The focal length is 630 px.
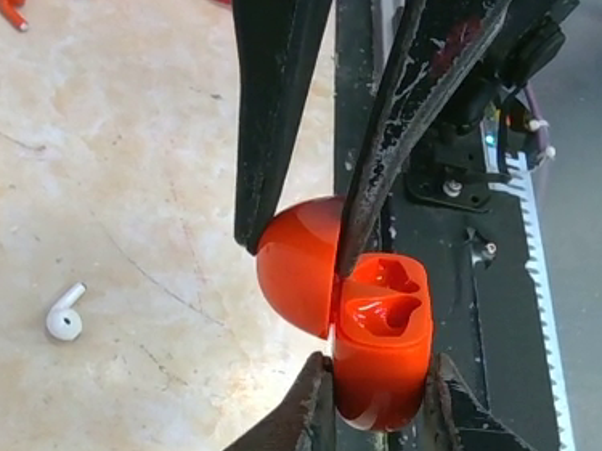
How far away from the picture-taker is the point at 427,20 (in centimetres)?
10.4

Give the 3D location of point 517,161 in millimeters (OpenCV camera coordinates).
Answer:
(180, -53, 508)

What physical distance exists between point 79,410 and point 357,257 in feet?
0.767

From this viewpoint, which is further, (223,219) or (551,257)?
(551,257)

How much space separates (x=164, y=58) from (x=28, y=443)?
0.263m

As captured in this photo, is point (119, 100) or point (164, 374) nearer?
point (164, 374)

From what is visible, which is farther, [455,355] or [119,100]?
[119,100]

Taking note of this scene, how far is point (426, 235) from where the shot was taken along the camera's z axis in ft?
1.435

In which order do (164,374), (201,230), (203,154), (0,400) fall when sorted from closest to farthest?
1. (0,400)
2. (164,374)
3. (201,230)
4. (203,154)

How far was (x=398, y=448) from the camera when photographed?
352 millimetres

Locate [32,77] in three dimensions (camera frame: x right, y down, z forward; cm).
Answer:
(-15.9, -8.7, 40.8)

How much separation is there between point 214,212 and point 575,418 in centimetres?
27.4

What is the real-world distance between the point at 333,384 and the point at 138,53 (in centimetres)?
36.7

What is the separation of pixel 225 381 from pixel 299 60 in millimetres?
259

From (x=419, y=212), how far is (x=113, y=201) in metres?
0.203

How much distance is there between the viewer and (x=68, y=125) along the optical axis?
39.8 cm

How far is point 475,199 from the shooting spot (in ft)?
1.520

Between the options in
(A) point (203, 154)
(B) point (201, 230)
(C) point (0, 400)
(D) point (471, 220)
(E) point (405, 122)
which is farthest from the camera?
(D) point (471, 220)

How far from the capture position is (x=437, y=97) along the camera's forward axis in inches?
4.43

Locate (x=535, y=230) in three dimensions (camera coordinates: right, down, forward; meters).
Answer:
(0.183, 0.003, 0.472)

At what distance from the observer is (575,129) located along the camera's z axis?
55.5 centimetres

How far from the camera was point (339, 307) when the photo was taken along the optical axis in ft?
0.423

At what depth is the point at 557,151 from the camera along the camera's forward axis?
532mm
